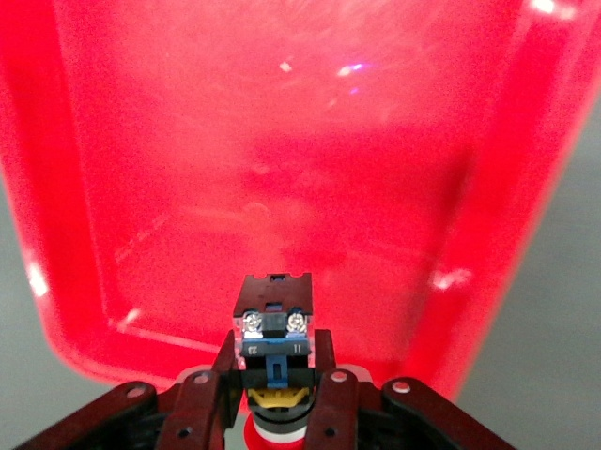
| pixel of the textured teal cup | Can't see any textured teal cup. |
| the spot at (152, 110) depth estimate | 19.4cm. |
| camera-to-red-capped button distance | 12.1cm. |
